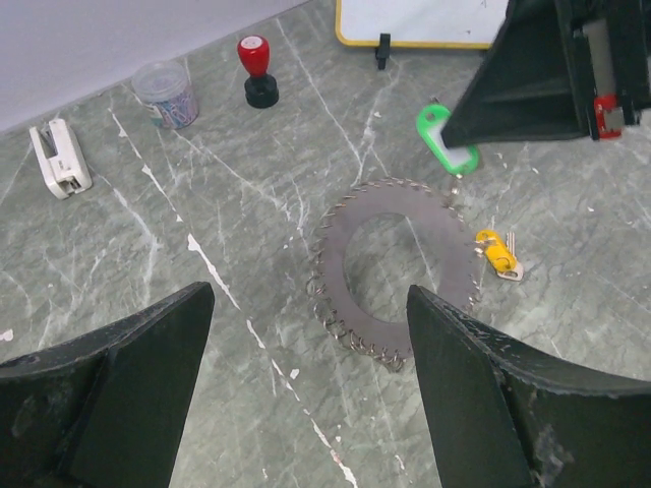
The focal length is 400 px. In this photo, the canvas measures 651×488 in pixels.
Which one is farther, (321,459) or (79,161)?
(79,161)

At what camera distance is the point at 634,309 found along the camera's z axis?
343 mm

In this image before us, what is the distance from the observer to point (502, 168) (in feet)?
1.407

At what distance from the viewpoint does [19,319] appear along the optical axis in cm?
35.7

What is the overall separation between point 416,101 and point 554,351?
32.0 centimetres

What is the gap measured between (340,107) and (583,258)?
12.24 inches

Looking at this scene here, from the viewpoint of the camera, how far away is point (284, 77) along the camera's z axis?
518 millimetres

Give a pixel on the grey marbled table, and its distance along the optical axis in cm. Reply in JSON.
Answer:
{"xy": [234, 203], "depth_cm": 41.6}

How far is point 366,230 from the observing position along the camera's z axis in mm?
393

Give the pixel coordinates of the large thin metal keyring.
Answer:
(397,269)

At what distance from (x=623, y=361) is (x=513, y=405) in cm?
33.0

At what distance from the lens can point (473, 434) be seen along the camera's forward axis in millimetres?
92

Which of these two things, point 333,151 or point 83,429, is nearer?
point 83,429

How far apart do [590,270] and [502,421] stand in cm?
35.5

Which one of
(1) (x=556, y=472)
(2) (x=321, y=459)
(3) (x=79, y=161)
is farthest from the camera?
(3) (x=79, y=161)

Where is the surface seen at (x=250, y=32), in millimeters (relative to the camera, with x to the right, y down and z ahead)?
(-107, -313, 576)

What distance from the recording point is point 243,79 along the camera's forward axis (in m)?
0.519

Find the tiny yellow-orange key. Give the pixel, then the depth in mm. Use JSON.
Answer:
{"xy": [495, 252], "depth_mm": 368}

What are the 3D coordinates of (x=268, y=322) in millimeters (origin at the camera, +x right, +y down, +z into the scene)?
(-49, 66, 348)

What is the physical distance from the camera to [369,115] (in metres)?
0.477
